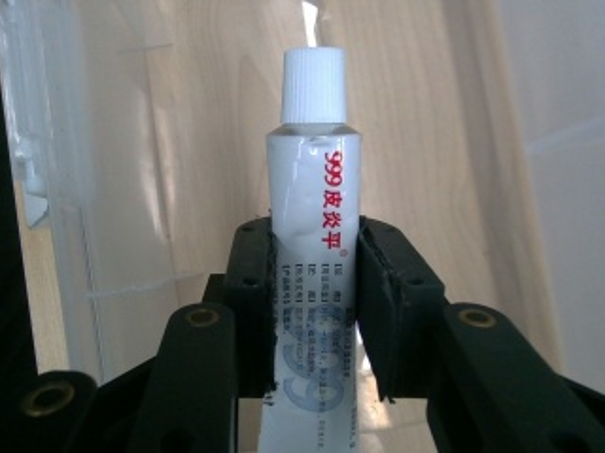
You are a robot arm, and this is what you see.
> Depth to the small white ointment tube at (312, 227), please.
9.2 centimetres.
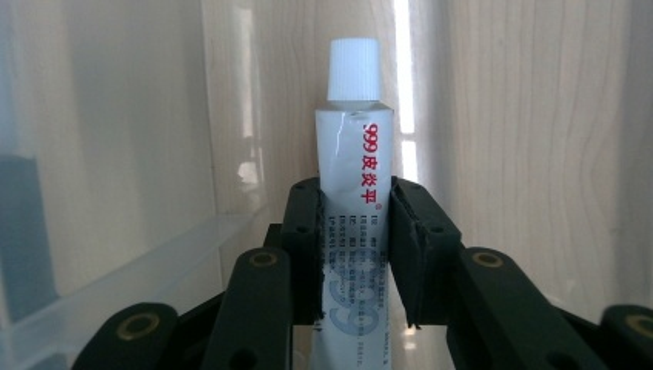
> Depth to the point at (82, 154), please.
13.4 centimetres.
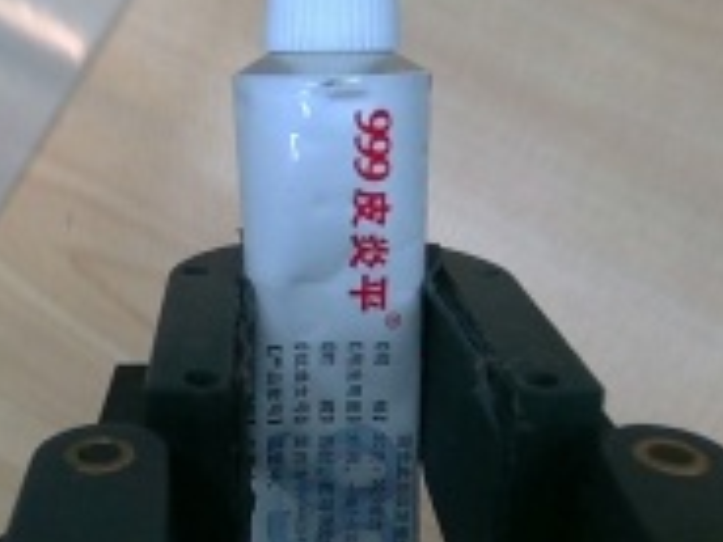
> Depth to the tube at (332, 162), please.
9.0 centimetres.
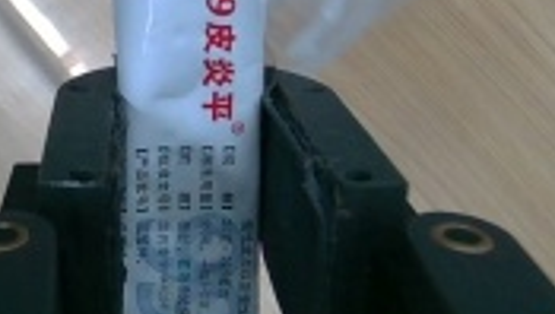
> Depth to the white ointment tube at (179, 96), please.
9.2 centimetres.
